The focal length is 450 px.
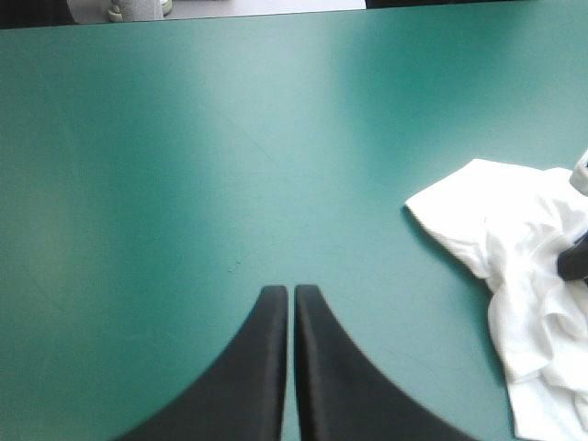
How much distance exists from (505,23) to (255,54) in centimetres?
41.4

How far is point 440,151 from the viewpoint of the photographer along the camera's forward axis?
585mm

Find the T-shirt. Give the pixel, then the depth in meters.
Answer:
[514,239], 0.506 meters

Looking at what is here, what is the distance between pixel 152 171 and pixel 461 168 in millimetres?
378

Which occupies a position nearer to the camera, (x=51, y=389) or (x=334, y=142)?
(x=51, y=389)

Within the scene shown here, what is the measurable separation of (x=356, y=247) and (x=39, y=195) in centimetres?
35.8

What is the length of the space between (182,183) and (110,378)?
22.0 cm

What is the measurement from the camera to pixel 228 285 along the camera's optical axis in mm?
467

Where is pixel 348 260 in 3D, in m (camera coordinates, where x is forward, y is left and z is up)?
(0.490, -0.063, -0.068)

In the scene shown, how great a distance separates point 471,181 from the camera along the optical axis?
554 millimetres

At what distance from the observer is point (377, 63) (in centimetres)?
67.3

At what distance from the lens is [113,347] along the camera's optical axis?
0.427 m

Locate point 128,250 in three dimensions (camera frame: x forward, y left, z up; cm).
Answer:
(48.3, 17.1, -5.6)

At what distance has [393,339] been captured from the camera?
0.445 metres

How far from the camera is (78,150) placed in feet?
1.814

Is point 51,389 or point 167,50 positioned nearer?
point 51,389

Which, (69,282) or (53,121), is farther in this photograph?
(53,121)

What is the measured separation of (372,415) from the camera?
64 millimetres
